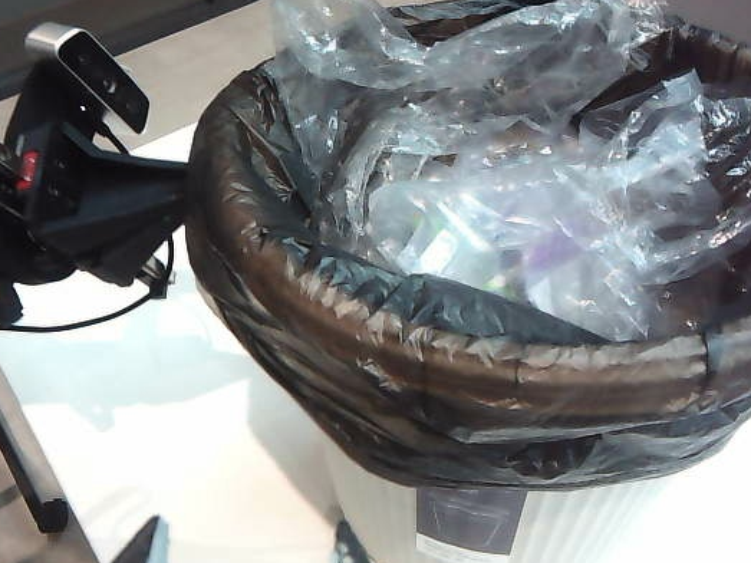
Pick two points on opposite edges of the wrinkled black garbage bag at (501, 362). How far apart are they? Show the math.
True size ≈ 21.1 cm
Opposite edges: (192, 208), (696, 460)
Size in the image = √((696 - 192)² + (460 - 208)²) = 563 px
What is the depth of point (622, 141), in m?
0.239
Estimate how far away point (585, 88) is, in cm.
22.7
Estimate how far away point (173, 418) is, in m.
0.493
